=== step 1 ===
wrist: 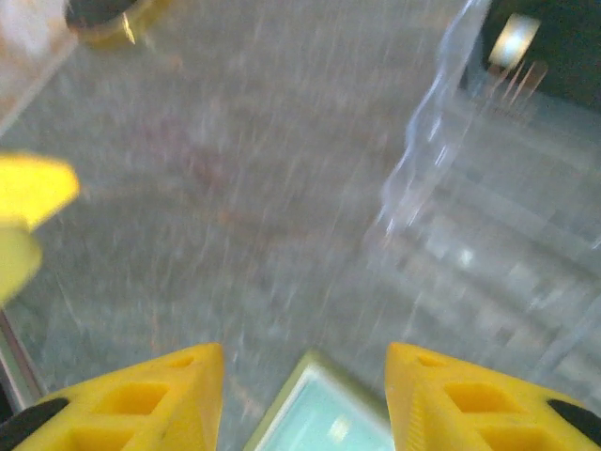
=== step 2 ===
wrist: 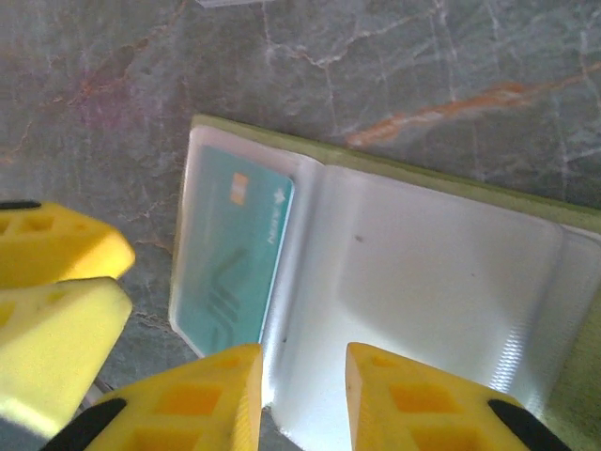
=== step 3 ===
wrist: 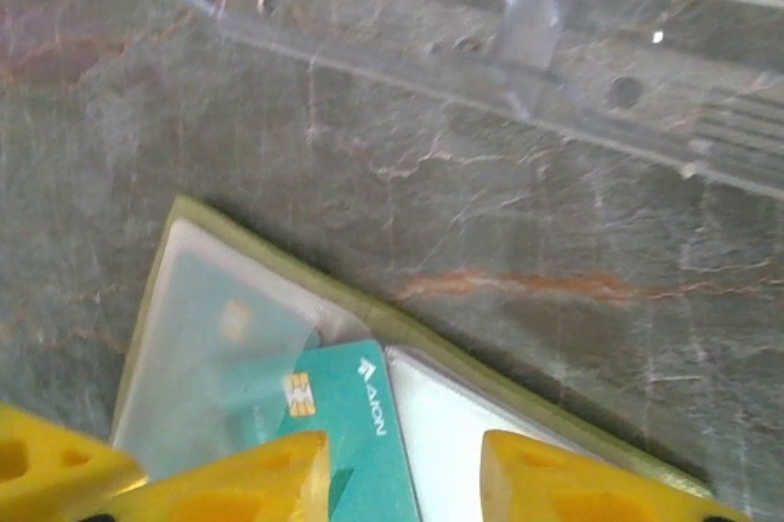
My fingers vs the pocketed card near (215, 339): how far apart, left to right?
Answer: 5.4 cm left
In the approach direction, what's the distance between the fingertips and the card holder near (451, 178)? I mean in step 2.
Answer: 2.8 cm
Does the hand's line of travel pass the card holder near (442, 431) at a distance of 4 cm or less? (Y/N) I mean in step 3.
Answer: Y
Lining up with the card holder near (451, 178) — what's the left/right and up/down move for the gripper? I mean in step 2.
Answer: 4.1 cm right; 3.9 cm up
